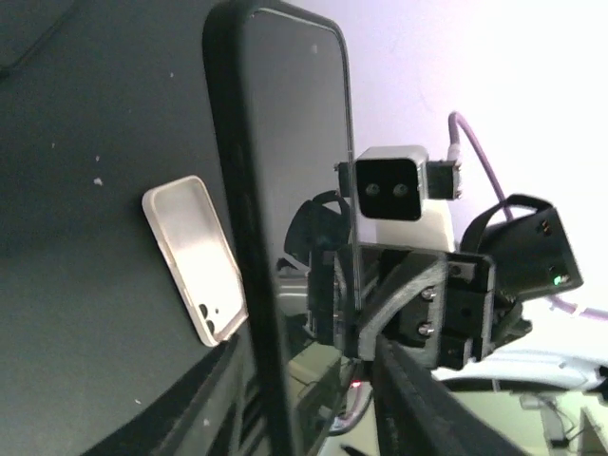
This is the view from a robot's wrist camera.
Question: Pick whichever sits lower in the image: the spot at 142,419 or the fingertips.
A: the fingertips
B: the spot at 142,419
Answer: B

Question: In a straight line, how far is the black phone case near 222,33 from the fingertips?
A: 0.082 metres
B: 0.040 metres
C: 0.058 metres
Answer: A

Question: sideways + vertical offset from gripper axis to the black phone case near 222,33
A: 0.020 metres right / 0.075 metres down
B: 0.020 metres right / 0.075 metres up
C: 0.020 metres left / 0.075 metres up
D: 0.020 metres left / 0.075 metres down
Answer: C

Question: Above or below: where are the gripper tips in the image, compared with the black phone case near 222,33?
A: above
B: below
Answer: B

